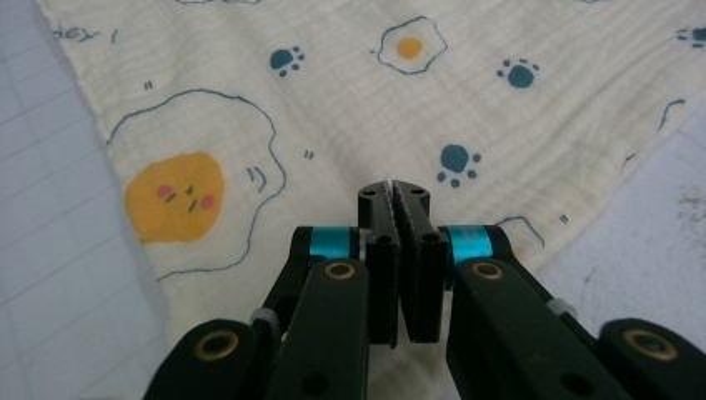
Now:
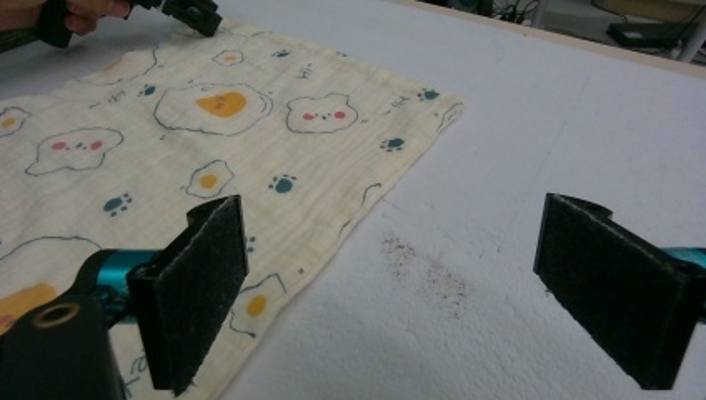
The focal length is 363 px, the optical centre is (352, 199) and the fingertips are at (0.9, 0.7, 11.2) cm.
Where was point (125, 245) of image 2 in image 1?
[302, 122]
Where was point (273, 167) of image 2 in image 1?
[502, 44]
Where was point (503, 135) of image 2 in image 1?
out of view
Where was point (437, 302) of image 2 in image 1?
out of view
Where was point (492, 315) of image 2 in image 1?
out of view
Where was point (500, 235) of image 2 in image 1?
out of view
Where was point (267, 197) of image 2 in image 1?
[496, 91]
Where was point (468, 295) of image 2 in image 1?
out of view
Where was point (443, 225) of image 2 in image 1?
out of view
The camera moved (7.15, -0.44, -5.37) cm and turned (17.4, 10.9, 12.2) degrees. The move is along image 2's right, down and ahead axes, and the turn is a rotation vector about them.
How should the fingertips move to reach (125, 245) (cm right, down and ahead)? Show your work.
Same point in image 1: (302, 122)
Lens distortion: small
Corrected for the turn = (302, 122) rotated by (-17.4, -10.9, -12.2) degrees = (226, 252)
Shift in x = 226 - 125 = 101 px
Pixels from centre = 226 - 352 = -126 px
Depth = (focal length * move right - pixels from centre * move ahead) / shift = (363 * 7.15 - (-126) * (-5.37)) / 101 = (2595.45 - 676.62) / 101 = 1918.83 / 101 = 19.0 cm
Right of the camera = (x - centre x) * depth / focal length = (125 - 352) * 19.0 / 363 = -11.9 cm
Down from the camera = (y - centre y) * depth / focal length = (245 - 199) * 19.0 / 363 = 2.4 cm
From the fingertips = (right, down, depth) - fingertips = (-11.9, 2.4, 19.0) - (0.9, 0.7, 11.2) = (-12.8, 1.7, 7.8) cm
Between the fingers? no
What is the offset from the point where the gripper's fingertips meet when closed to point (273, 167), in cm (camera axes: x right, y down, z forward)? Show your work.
Same point in image 1: (502, 44)
Lens distortion: small
Corrected for the turn = (502, 44) rotated by (-17.4, -10.9, -12.2) degrees = (397, 149)
Shift in x = 397 - 273 = 124 px
Pixels from centre = 397 - 352 = 45 px
Depth = (focal length * move right - pixels from centre * move ahead) / shift = (363 * 7.15 - 45 * (-5.37)) / 124 = (2595.45 - (-241.65)) / 124 = 2837.1 / 124 = 22.9 cm
Right of the camera = (x - centre x) * depth / focal length = (273 - 352) * 22.9 / 363 = -5.0 cm
Down from the camera = (y - centre y) * depth / focal length = (167 - 199) * 22.9 / 363 = -2.0 cm
From the fingertips = (right, down, depth) - fingertips = (-5.0, -2.0, 22.9) - (0.9, 0.7, 11.2) = (-5.9, -2.7, 11.7) cm
Between the fingers? no
